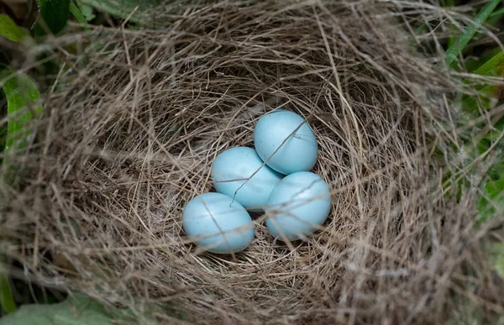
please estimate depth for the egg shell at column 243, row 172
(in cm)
The camera is 24.9 cm from the egg shell at column 243, row 172.
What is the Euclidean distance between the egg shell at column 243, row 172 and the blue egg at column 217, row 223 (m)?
Just about 0.021 m.
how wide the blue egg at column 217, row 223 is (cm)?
1.7 cm, roughly.
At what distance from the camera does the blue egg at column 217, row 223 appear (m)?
Approximately 0.236 m.
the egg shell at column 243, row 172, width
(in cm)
roughly 1.5 cm
